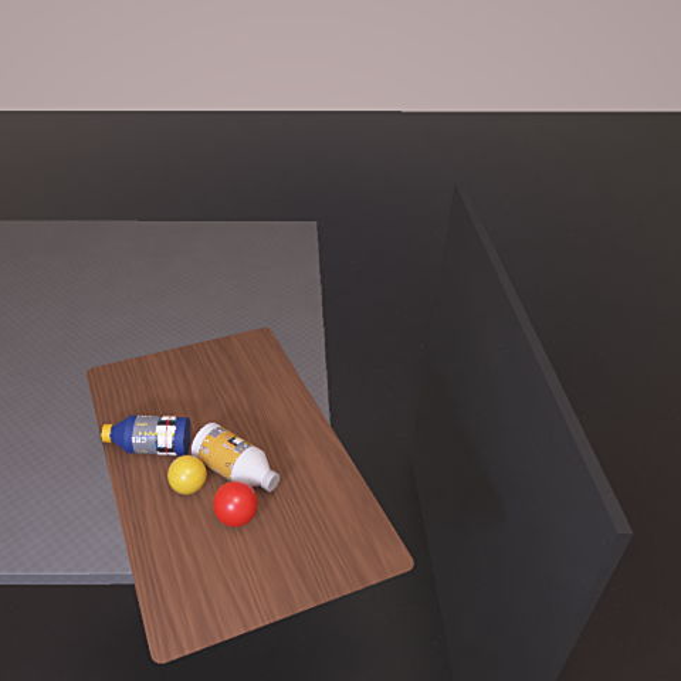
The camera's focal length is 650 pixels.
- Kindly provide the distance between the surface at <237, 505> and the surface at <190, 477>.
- 9.7 centimeters
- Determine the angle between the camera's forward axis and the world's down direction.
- 52 degrees
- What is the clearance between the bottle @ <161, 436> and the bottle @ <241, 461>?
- 1.5 centimeters
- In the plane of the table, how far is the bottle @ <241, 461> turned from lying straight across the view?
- 34 degrees
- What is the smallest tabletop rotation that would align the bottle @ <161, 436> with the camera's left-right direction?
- 0 degrees
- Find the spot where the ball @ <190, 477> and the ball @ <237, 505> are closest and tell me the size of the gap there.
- 3.6 centimeters
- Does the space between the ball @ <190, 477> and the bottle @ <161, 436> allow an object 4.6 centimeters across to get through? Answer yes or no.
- no
